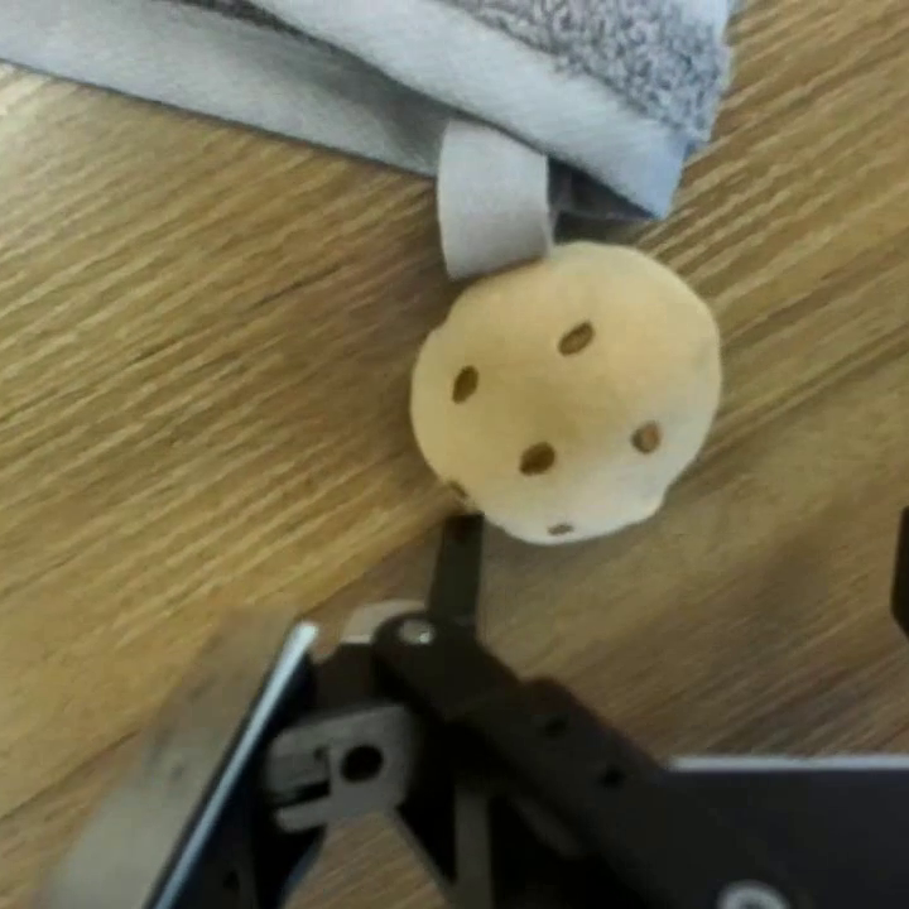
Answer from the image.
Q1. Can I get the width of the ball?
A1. 4.8 cm

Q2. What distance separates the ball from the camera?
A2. 14.4 cm

